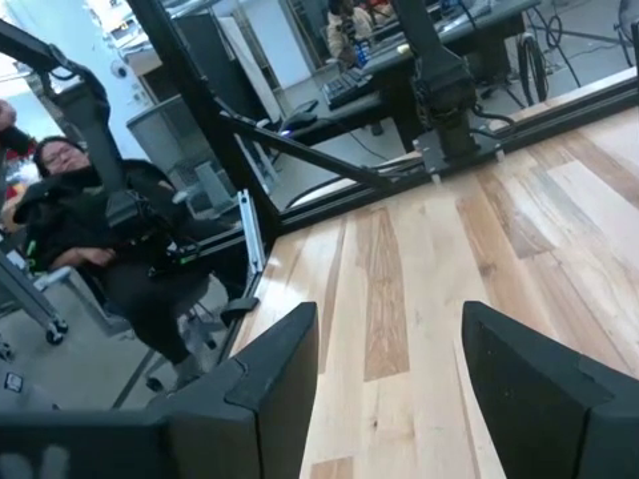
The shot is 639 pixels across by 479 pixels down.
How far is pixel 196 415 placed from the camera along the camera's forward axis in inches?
1.67

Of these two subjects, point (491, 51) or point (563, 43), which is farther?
point (563, 43)

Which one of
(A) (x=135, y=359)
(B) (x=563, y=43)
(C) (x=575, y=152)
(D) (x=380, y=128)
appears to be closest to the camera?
(C) (x=575, y=152)

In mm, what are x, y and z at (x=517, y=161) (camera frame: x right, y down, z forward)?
(298, -118, 634)

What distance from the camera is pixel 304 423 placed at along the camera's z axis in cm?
8.8

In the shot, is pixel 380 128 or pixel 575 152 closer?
pixel 575 152

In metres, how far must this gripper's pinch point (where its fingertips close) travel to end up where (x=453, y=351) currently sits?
0.30

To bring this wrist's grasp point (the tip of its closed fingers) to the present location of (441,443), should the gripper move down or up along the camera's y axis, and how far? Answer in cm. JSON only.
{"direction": "down", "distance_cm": 13.1}

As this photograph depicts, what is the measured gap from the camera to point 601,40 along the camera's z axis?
315.1cm

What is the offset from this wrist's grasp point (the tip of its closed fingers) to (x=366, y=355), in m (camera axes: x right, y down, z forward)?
(0.029, 0.096, 0.319)

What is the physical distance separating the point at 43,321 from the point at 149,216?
9.714ft

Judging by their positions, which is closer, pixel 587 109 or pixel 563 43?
pixel 587 109

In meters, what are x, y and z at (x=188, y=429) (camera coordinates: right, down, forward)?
(-0.012, 0.018, 0.041)

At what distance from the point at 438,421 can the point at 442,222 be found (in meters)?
0.31

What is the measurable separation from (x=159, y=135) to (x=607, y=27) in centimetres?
338.6

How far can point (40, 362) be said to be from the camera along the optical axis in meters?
3.00

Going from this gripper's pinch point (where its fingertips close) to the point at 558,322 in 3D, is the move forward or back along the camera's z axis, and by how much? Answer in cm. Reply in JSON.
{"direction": "forward", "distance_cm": 24.5}

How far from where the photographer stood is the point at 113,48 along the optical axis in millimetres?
3699

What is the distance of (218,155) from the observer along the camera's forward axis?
2.392 ft

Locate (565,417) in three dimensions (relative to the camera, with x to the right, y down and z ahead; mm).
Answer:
(37, 27, 62)

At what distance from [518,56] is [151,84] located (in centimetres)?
331.6

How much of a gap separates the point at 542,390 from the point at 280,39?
15.774ft

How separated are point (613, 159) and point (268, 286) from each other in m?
0.50

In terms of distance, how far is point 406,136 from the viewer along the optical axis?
1.15 m

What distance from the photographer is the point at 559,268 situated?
1.335 ft

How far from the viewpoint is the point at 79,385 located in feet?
8.14

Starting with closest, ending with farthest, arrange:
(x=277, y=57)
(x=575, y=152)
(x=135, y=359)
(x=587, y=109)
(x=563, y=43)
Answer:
(x=575, y=152), (x=587, y=109), (x=135, y=359), (x=563, y=43), (x=277, y=57)
